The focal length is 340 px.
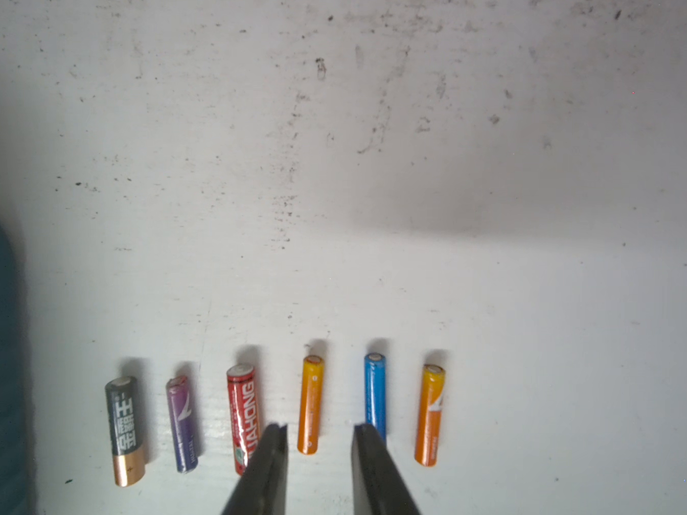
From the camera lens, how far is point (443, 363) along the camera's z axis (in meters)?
0.17

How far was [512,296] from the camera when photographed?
166 mm

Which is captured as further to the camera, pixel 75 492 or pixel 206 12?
pixel 75 492

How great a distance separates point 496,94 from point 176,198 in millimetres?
151

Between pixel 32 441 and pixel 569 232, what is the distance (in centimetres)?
28.5

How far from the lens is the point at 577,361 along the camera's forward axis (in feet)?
0.56

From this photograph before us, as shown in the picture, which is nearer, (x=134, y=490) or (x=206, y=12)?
(x=206, y=12)

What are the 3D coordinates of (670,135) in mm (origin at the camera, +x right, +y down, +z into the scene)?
(137, -49, 159)

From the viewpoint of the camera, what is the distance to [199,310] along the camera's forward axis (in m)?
0.16

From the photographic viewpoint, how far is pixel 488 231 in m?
0.16

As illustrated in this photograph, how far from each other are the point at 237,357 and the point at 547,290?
0.15m

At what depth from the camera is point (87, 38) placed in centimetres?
14.7

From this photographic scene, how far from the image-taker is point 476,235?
0.532 feet

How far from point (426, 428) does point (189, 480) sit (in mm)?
123

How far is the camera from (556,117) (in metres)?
0.16

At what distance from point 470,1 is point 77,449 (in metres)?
0.28

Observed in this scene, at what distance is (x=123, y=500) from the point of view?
17.6 cm

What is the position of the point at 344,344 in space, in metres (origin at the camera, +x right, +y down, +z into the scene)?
(0.000, 0.039, 0.167)

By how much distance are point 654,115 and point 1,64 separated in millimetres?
296

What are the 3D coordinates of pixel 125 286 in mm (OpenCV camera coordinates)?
(-108, 13, 161)
